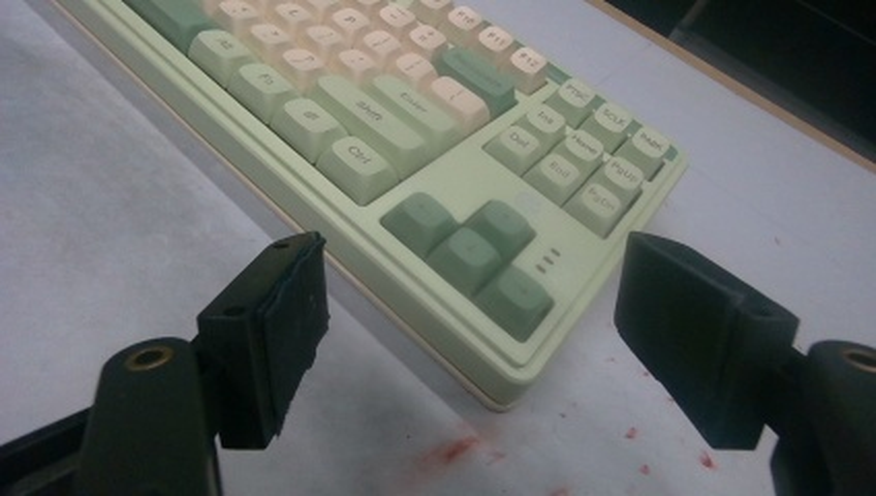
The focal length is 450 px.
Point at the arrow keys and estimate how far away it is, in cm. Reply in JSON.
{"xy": [470, 253], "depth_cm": 13.3}
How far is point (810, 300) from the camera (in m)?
0.217
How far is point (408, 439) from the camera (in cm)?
12.4
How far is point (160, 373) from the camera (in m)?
0.062
